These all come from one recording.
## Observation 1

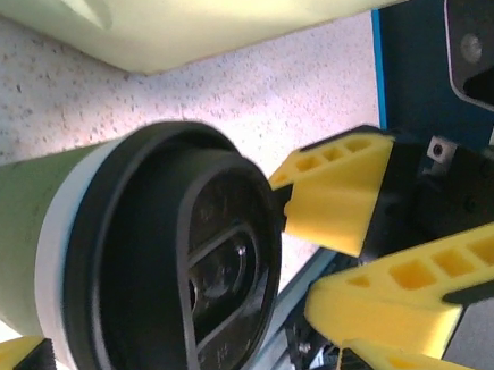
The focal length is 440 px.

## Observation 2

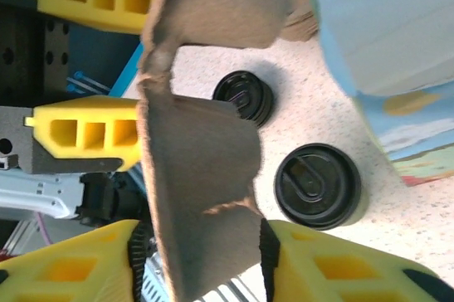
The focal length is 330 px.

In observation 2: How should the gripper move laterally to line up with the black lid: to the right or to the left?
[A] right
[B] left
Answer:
[A] right
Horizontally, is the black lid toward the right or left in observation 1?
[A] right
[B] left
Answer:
[B] left
